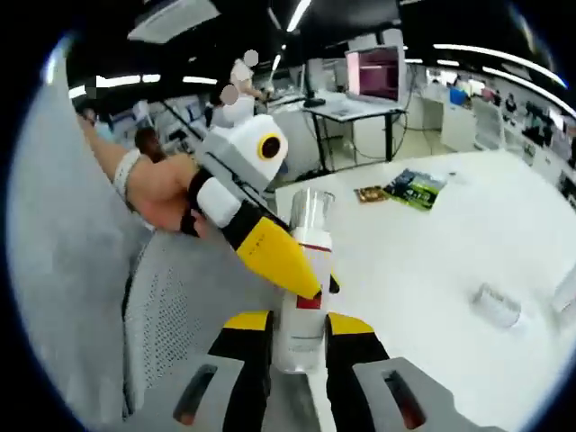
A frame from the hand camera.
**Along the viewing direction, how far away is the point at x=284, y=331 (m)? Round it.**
Around 0.09 meters

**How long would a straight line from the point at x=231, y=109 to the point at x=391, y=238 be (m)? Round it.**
Around 0.28 meters

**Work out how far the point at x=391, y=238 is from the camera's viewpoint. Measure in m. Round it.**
Around 0.28 meters

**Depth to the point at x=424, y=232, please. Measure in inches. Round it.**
Around 11 inches

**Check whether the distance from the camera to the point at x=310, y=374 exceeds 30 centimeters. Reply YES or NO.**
NO

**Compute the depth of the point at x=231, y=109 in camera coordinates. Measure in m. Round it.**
Around 0.14 meters

